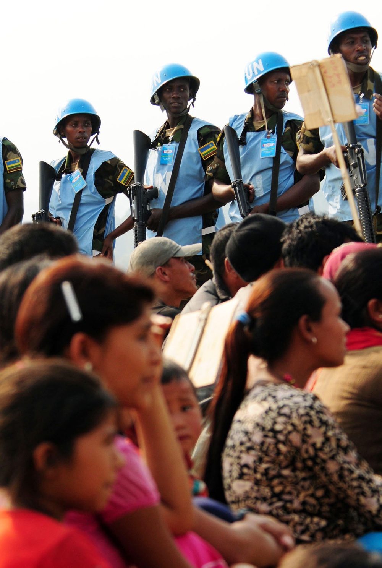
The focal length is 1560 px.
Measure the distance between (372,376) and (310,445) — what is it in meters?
0.97

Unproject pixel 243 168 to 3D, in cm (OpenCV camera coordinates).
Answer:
(43, -96, 1295)

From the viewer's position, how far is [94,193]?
1470cm

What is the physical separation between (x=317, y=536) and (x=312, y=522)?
1.8 inches

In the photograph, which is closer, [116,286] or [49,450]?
[49,450]

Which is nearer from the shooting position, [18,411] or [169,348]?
[18,411]

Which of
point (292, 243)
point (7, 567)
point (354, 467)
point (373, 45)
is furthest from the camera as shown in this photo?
point (373, 45)

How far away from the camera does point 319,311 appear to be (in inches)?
191

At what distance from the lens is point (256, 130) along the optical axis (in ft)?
42.6

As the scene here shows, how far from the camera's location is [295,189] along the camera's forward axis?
12359 millimetres

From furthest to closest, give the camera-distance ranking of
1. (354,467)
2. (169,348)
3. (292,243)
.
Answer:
(292,243) → (169,348) → (354,467)

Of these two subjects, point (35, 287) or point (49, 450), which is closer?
point (49, 450)

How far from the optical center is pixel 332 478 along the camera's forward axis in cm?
421

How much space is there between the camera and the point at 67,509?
9.29ft

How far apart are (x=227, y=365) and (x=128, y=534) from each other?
180 centimetres

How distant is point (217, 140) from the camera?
1349cm

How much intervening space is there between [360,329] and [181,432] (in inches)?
57.6

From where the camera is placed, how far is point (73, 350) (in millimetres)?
3240

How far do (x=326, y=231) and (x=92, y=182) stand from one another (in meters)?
7.58

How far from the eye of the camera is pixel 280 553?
150 inches

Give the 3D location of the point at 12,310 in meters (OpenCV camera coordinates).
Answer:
(-0.46, 0.07, 3.98)

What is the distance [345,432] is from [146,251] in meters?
4.27

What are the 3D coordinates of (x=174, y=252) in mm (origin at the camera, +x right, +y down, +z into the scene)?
(-97, -186, 9281)
